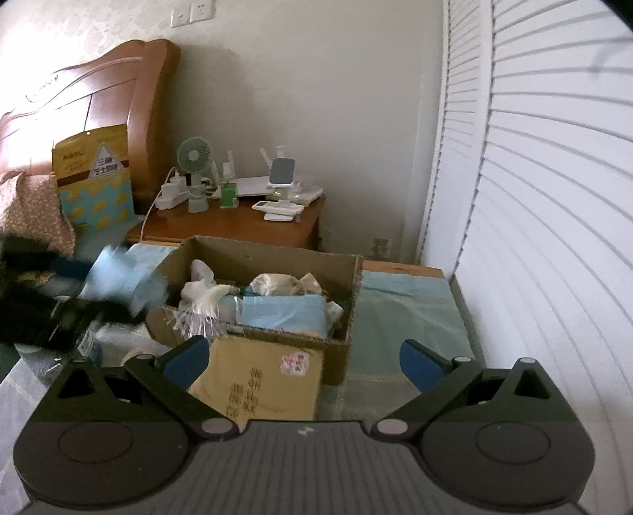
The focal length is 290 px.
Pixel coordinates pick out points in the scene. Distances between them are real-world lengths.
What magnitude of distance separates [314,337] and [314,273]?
130 mm

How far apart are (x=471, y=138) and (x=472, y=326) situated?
1.211 ft

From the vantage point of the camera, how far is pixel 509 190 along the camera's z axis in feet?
0.949

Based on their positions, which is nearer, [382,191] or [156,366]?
[156,366]

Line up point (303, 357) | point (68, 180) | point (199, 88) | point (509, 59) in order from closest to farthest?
point (303, 357), point (509, 59), point (68, 180), point (199, 88)

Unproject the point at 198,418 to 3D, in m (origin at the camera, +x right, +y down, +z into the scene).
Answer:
(-0.026, 0.035, 0.055)

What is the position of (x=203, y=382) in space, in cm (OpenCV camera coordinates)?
(-8.3, 9.1, 19.3)

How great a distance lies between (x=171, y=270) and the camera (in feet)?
1.075

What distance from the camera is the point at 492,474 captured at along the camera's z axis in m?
0.035

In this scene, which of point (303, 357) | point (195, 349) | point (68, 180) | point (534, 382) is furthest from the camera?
point (68, 180)

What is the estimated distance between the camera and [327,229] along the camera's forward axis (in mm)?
1022

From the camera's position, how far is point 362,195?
94.8cm

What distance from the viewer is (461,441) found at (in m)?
0.046

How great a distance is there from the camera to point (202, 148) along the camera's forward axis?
0.731 meters

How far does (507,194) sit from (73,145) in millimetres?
979

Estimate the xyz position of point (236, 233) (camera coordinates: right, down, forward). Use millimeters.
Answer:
(-186, -57, 673)

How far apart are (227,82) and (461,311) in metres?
0.925

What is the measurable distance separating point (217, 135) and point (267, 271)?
29.27 inches

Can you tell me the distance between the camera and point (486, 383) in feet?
0.244

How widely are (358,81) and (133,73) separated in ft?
2.441

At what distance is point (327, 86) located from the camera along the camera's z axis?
79.8cm

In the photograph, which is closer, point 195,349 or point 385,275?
point 195,349

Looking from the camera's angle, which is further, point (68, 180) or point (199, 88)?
point (199, 88)
